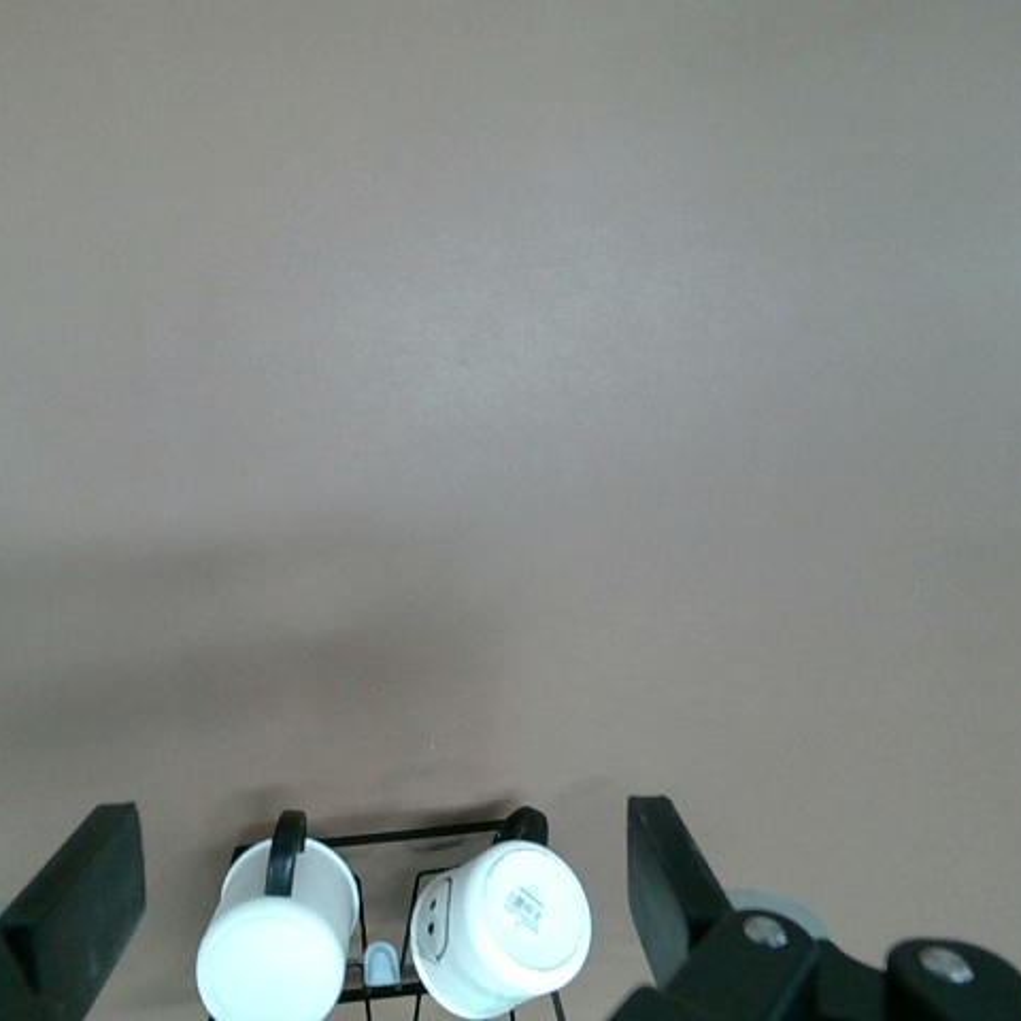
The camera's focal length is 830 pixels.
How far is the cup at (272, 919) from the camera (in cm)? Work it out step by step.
Physical size: about 8.2 cm
Endpoints: (218, 908), (349, 935)
Size in the image = sqrt((349 - 218)^2 + (935 - 908)^2) = 134 px
Distance = focal length * physical size / size in the image = 830 * 8.2 / 134 = 50.8 cm
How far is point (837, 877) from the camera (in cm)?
65.5
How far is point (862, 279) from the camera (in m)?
0.595
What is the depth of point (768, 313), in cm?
59.5
